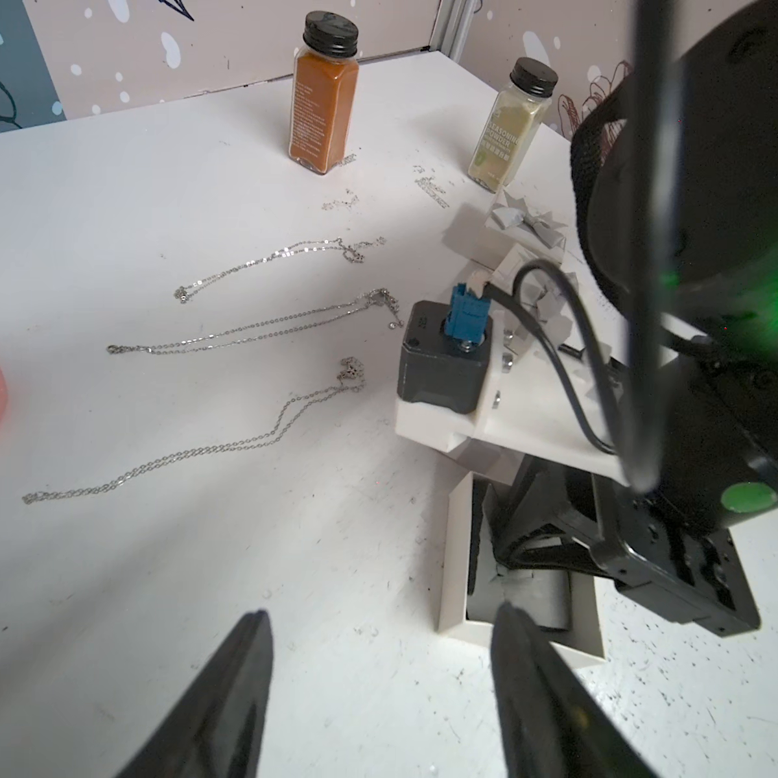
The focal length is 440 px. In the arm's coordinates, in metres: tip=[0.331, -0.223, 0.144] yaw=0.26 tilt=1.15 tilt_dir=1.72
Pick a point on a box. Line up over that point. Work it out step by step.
Box: at (451, 572)
Where the gripper would land: (314, 689)
Error right in the image ≈ 0.065 m
Error up in the image ≈ 0.048 m
Image right, in the arm's axes = (cos(yaw), sin(yaw)) = (cos(0.26), sin(0.26)) = (0.966, 0.257)
Image up, in the arm's axes = (-sin(yaw), cos(yaw)) = (-0.257, 0.966)
Move = error right × image right + error up × image up = 0.065 × (0.966, 0.257) + 0.048 × (-0.257, 0.966) = (0.050, 0.063) m
Target = tip + move = (0.331, -0.223) + (0.050, 0.063) = (0.381, -0.160) m
Length of the move = √(0.050² + 0.063²) = 0.080 m
Lined up before moving (within 0.02 m)? 0.080 ≥ 0.02, so no
